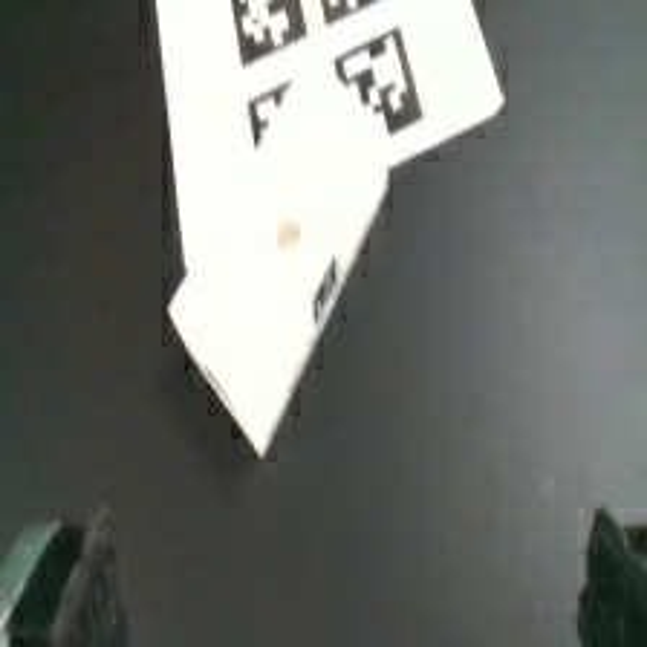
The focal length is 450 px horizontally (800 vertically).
[request] How far is the spot at (616,457) from where the picture was taken in cm? Reply in plain English.
[reply] From the lens, the spot at (616,457) is about 23.5 cm away.
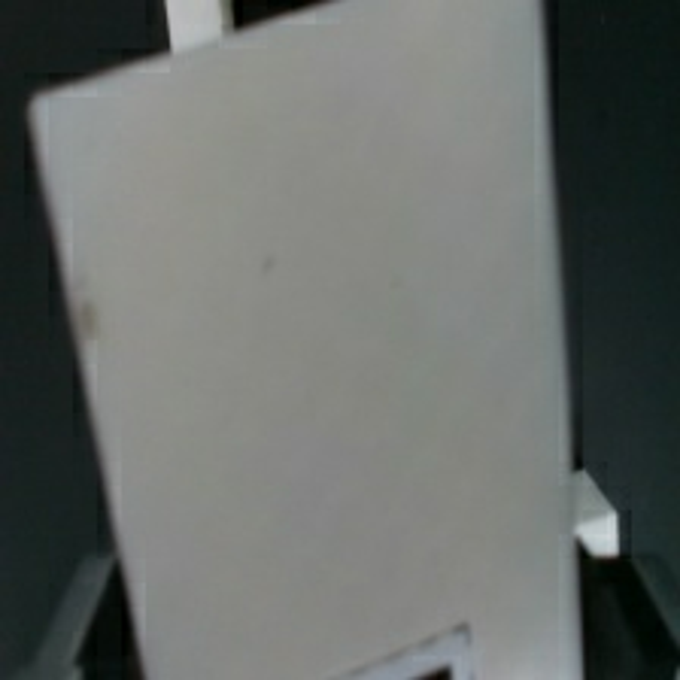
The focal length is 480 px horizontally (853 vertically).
[request] How far is the spot at (605,550) from where the picture was taken in cm? Reply in plain English.
[reply] From the lens, the spot at (605,550) is about 22.0 cm away.
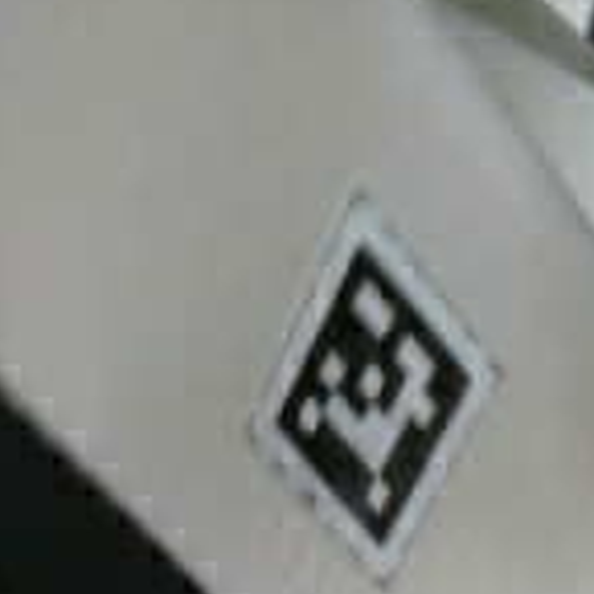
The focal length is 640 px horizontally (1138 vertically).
[request] How far is the spot at (88,153) from where the picture was taken in cm? Reply in plain English.
[reply] From the lens, the spot at (88,153) is about 8.3 cm away.
